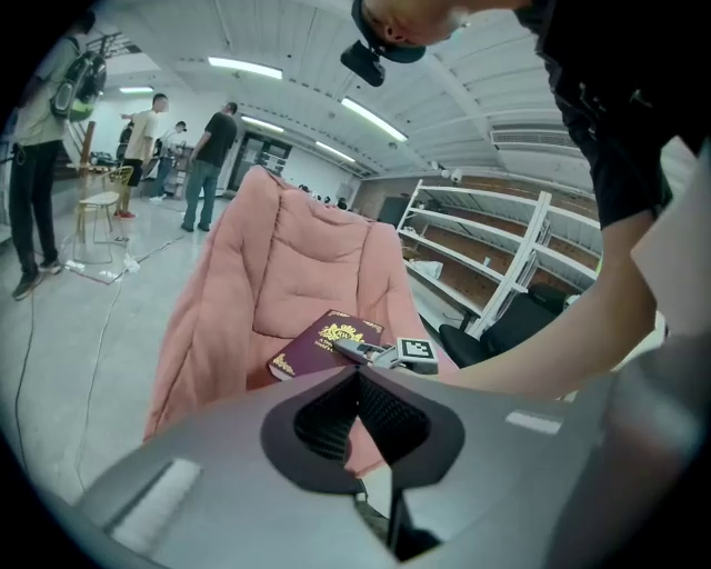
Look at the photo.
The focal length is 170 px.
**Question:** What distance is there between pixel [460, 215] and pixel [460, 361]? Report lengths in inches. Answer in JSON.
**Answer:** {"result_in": 98.6}

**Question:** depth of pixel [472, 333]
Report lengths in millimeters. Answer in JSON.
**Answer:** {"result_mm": 1549}

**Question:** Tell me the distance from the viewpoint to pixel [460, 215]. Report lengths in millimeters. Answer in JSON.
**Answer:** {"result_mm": 2422}

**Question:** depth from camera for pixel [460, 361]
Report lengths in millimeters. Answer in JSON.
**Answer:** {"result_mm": 887}

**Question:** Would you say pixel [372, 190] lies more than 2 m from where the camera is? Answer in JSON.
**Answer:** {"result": true}

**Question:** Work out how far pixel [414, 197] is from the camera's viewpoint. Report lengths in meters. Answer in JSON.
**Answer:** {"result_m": 2.688}

